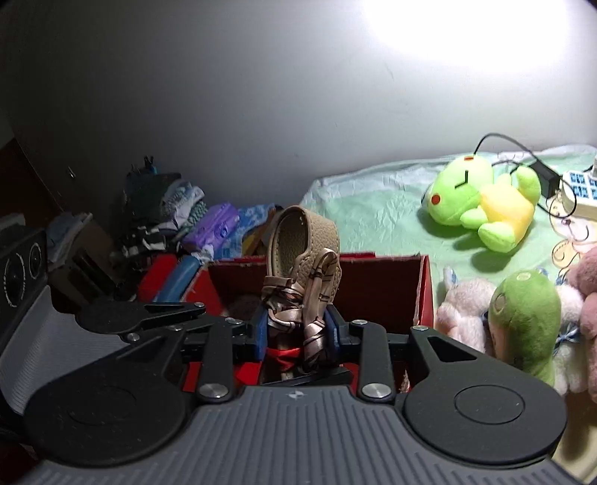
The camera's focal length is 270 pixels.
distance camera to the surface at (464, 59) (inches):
15.0
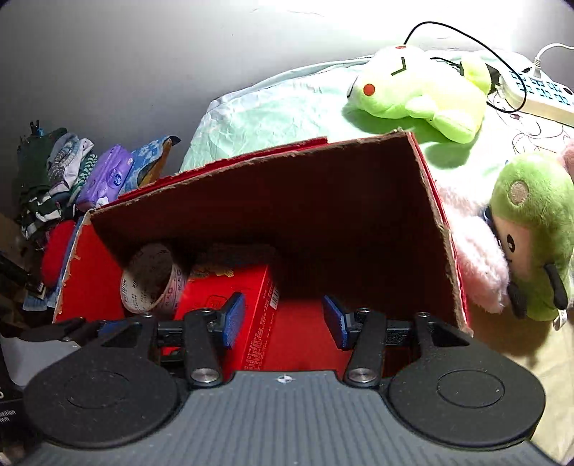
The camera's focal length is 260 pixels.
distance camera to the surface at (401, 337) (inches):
3.4
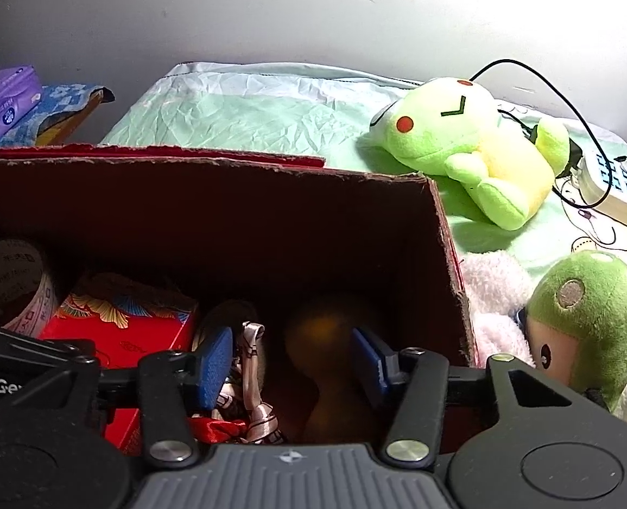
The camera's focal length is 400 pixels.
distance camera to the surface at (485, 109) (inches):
14.1
